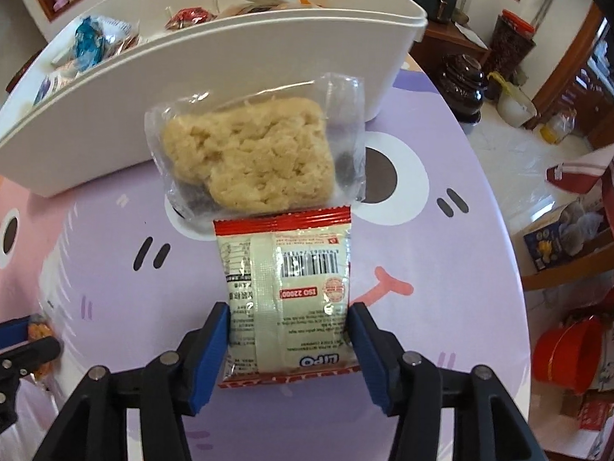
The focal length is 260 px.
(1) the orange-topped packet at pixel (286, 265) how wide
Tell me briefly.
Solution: About 5.3 centimetres.
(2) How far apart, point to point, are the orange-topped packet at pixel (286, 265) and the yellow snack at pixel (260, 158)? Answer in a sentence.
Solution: They're about 4.9 centimetres apart.
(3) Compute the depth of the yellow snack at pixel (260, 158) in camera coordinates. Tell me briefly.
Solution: Estimated at 10.9 centimetres.
